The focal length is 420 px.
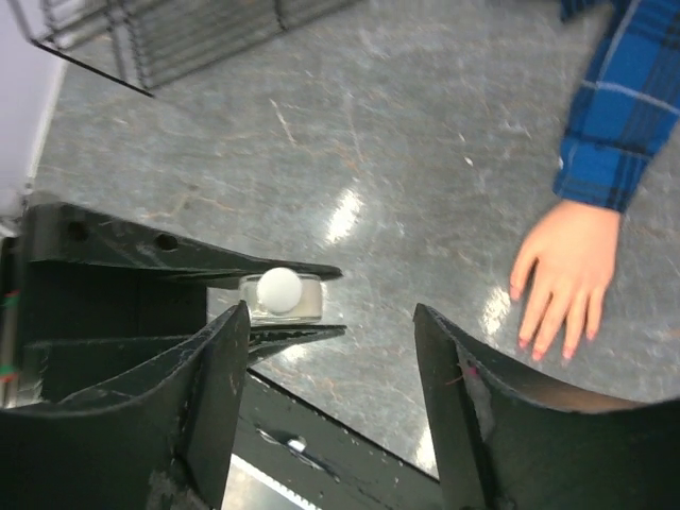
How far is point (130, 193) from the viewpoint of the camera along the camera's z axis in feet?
1.963

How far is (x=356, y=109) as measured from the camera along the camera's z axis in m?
0.496

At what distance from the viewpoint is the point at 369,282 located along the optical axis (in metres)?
0.504

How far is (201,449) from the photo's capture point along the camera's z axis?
0.314 ft

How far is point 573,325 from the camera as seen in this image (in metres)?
0.423

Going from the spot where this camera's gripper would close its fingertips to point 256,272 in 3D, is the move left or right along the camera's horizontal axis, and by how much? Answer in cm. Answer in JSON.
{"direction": "left", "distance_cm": 3.5}

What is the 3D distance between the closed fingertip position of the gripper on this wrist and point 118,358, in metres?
0.081

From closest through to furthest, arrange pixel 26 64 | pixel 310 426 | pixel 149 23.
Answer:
1. pixel 310 426
2. pixel 149 23
3. pixel 26 64

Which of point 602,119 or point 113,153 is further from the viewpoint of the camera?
point 113,153

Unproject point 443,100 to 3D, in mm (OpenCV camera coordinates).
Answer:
(119, -176, 467)

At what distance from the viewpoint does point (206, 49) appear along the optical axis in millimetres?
550

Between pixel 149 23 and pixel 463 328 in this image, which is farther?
pixel 149 23

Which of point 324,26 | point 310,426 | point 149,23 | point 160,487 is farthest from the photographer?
point 149,23

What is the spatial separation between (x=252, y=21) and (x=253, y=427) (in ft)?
1.747

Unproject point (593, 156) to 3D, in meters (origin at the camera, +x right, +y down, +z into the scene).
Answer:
(0.236, -0.092, 0.380)

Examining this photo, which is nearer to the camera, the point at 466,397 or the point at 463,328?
the point at 466,397

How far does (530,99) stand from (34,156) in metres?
0.722

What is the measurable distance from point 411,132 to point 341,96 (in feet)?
0.320

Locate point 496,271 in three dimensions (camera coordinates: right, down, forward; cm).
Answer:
(17.7, 1.7, 46.2)

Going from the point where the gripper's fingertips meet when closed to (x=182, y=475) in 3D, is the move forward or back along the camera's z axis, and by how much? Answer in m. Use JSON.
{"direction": "back", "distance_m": 0.065}

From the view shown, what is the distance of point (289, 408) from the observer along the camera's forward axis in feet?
1.779

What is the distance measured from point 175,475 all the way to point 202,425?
1.6 centimetres

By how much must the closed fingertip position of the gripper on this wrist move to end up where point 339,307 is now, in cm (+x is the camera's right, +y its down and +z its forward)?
(0.4, 4.3, 36.7)

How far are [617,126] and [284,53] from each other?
0.378m

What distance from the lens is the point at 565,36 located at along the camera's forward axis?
42.8 centimetres

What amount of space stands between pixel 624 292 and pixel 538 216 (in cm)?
11.6

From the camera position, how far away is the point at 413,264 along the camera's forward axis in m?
0.487
